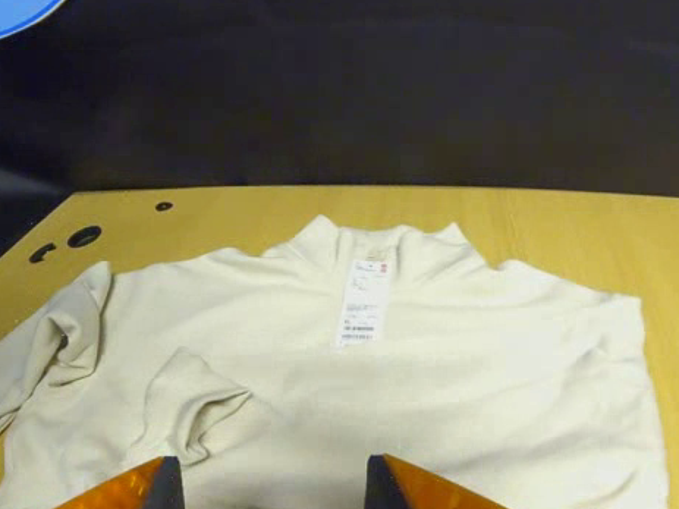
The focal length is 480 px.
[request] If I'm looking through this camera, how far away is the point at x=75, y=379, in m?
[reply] 0.372 m.
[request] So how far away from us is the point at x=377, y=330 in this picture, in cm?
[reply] 38.9 cm.
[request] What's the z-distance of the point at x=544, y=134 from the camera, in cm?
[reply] 48.6 cm.
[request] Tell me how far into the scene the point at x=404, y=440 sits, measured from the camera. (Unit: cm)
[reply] 29.1 cm.
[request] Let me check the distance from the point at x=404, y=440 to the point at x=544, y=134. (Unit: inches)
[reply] 15.7 in.
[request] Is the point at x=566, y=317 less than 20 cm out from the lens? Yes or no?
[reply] No.
